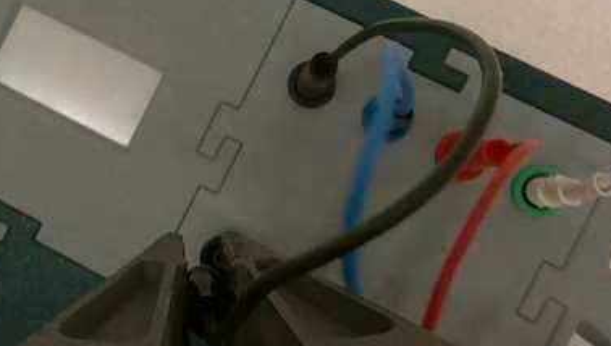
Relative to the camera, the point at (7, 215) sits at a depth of 19.4 cm.
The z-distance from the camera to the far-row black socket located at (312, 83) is 19.0 cm.
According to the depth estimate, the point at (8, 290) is 19.4 cm from the camera.
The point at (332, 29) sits 20.0 cm from the camera.
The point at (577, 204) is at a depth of 18.7 cm.
